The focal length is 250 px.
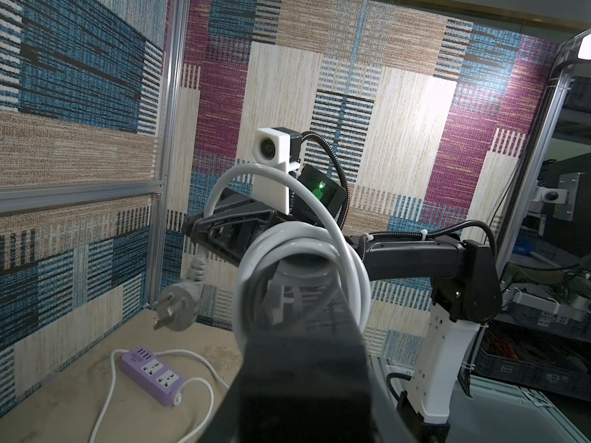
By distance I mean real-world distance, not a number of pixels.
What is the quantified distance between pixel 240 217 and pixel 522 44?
0.882 m

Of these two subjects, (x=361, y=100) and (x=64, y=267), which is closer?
(x=64, y=267)

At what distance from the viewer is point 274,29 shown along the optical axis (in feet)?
2.168

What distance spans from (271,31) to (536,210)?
0.897m

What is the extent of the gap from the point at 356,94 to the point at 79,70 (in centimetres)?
61.3

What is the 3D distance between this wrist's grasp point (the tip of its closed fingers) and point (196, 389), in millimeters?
625

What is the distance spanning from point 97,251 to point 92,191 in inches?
6.47

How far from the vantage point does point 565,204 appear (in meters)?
0.645

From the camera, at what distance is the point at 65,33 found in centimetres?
44.3

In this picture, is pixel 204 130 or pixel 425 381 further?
pixel 204 130

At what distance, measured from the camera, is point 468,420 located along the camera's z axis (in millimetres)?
641

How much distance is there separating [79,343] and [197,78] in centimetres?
70.9

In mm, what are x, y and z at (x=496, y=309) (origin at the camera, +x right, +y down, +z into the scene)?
(315, 127, 376)

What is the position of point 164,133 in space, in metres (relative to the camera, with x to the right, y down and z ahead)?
(-0.379, -0.242, 0.735)

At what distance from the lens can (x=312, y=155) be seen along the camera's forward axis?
0.714 metres

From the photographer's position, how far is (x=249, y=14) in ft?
2.162

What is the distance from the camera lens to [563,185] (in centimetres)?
66.5

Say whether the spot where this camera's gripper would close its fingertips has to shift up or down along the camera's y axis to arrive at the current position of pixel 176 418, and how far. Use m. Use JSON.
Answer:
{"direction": "down", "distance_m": 0.323}

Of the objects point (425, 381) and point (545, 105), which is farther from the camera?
point (545, 105)

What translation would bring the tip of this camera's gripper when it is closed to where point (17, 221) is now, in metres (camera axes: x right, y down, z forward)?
(-0.484, -0.049, 0.353)

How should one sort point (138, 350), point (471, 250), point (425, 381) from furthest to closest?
point (138, 350), point (425, 381), point (471, 250)

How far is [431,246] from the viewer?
347 mm

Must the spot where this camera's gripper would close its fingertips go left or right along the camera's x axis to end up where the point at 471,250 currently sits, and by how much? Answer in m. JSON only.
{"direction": "right", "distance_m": 0.257}

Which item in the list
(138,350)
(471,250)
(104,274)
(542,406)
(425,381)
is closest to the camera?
(471,250)

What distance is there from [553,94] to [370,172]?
1.643 feet

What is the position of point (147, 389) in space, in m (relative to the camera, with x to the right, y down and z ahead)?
(-0.314, 0.337, 0.554)

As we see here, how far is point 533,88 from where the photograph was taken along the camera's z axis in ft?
2.106
